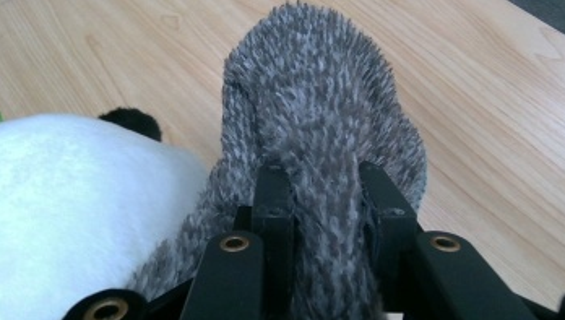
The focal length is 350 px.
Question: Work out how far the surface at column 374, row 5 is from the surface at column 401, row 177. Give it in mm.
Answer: Looks like 184 mm.

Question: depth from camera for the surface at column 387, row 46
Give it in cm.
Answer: The camera is 25.3 cm from the surface at column 387, row 46.

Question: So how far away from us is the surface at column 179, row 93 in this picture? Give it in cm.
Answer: Approximately 25.7 cm.

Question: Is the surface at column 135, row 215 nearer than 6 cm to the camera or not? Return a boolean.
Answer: False

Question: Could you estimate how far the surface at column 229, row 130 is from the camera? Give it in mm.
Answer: 127 mm, roughly.

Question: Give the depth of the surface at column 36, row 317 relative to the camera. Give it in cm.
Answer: 10.3 cm, roughly.

